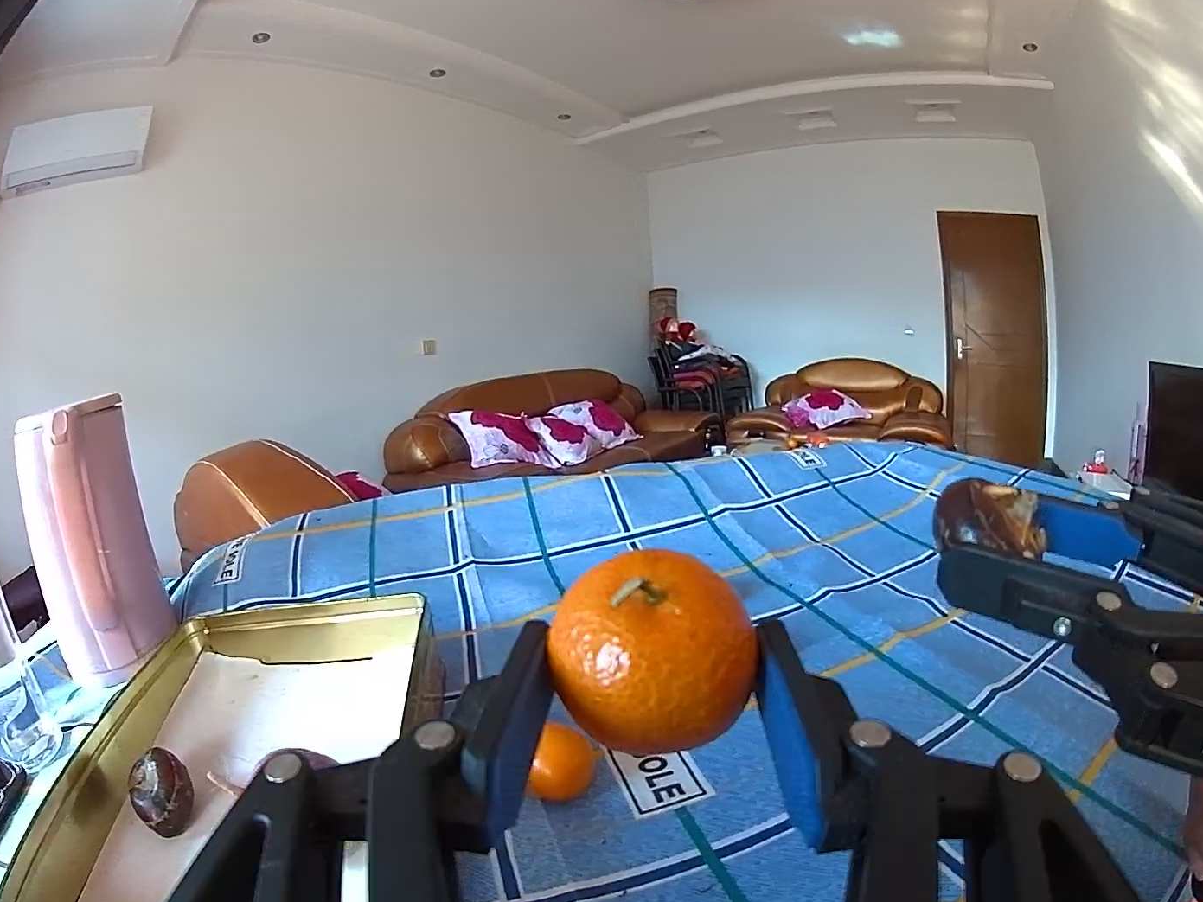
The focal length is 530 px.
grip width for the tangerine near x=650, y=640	4.2 centimetres
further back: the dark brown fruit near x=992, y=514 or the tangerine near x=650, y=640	the dark brown fruit
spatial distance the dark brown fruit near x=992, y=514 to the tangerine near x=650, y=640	10.1 centimetres
